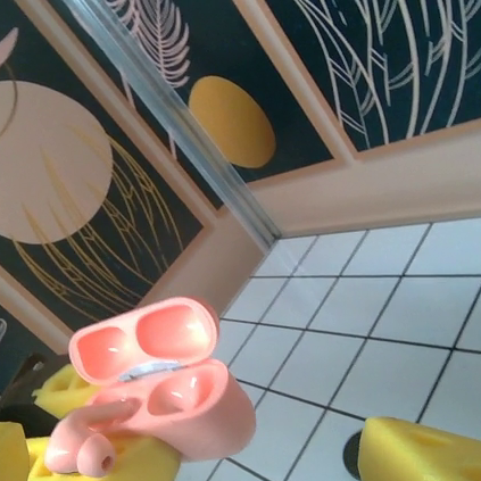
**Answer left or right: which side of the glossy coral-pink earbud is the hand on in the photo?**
right

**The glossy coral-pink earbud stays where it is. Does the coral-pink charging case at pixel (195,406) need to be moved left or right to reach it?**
left

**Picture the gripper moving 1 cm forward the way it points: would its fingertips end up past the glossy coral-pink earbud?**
no

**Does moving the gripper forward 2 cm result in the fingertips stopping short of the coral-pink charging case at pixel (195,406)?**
yes

